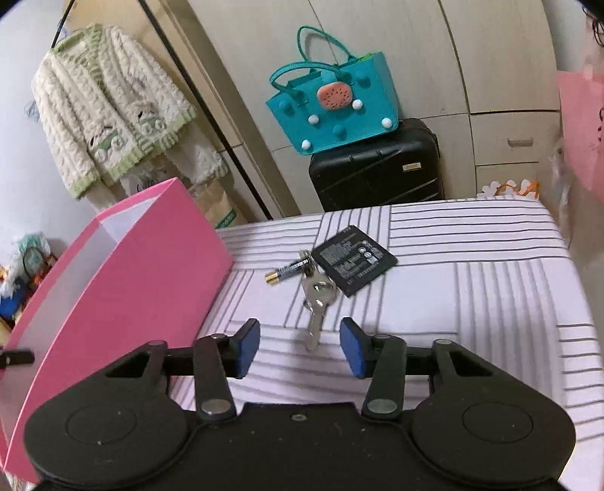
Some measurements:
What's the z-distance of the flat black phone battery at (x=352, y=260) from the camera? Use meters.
0.223

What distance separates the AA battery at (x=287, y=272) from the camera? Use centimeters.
24.7

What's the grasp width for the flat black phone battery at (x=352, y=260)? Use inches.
2.0

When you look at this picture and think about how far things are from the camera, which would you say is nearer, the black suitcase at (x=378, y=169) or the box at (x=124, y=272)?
box

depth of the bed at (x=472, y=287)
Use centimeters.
16.9

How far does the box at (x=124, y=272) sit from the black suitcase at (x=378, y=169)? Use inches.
25.6

